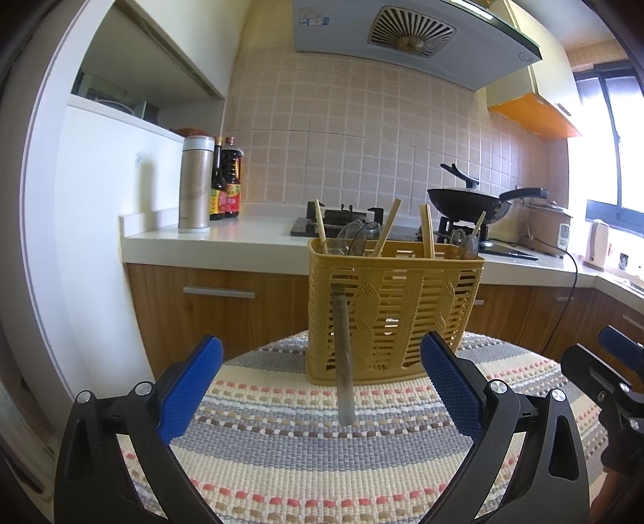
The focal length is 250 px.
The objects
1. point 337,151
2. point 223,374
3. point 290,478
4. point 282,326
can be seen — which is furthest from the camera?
point 337,151

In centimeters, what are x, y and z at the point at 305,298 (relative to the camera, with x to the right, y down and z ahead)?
(-2.8, 5.3, 42.8)

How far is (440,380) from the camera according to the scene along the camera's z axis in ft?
0.270

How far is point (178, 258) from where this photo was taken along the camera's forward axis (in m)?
0.394

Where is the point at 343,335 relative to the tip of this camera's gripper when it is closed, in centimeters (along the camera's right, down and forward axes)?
(1.7, 1.9, 6.2)

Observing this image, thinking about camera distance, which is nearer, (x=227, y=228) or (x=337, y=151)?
(x=227, y=228)

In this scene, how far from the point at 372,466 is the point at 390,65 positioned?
4.174 feet

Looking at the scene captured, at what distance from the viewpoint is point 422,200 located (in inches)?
38.53

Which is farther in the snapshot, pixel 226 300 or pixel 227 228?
pixel 227 228

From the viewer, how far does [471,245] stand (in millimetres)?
231

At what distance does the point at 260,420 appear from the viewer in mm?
192

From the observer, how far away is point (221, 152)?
0.713 metres

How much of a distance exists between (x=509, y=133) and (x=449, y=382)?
1466 millimetres

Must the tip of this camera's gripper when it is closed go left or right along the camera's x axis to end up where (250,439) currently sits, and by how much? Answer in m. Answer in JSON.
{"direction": "left", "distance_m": 0.061}

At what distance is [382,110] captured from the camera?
2.843ft

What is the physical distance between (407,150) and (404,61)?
0.442 meters

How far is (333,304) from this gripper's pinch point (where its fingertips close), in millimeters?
79

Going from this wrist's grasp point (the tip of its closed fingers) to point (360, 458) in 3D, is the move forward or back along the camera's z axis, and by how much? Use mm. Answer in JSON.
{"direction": "forward", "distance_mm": 27}

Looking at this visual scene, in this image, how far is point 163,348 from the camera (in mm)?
457

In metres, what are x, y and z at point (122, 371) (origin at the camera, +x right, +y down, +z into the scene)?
(-0.417, 0.218, 0.357)

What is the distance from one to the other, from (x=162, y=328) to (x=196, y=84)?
0.808 meters

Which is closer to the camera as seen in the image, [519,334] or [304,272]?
[304,272]

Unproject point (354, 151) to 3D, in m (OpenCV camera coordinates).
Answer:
(0.133, -0.462, 0.912)

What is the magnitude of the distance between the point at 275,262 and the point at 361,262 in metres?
0.226

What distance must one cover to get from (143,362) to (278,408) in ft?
1.492

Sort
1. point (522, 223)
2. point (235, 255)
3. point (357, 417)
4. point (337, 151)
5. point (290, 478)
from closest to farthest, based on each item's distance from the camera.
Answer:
point (290, 478) → point (357, 417) → point (235, 255) → point (337, 151) → point (522, 223)

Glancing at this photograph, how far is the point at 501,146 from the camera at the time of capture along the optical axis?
91.3 cm
